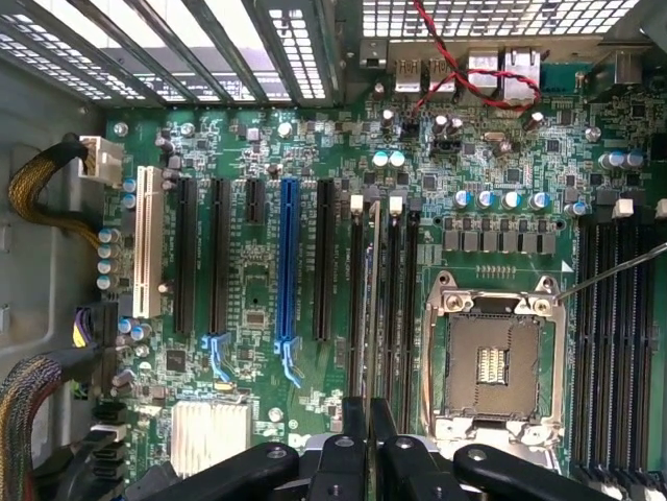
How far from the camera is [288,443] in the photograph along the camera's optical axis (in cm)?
23.8

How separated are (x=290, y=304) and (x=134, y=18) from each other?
0.148 m

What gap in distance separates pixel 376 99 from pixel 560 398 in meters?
0.196

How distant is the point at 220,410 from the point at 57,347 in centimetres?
9.6

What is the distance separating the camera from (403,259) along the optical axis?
23.1cm

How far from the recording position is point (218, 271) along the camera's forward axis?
0.235m

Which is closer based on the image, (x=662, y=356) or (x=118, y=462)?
(x=662, y=356)

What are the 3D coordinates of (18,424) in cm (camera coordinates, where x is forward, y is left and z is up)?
(16.7, 12.9, -6.9)

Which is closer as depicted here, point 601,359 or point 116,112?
point 601,359

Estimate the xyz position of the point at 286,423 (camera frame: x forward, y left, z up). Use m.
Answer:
(0.239, 0.027, -0.098)

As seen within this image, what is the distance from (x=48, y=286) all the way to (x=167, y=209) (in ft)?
0.243

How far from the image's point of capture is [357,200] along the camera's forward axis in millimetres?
217

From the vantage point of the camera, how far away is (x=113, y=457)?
9.42 inches

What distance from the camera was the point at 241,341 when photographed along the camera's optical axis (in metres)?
0.241

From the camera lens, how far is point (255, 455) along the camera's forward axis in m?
0.091

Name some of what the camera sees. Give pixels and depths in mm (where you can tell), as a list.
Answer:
- CPU socket (495, 365): 228 mm
- ram (371, 313)
- motherboard (251, 302): 241 mm

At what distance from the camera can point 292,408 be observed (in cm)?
23.8
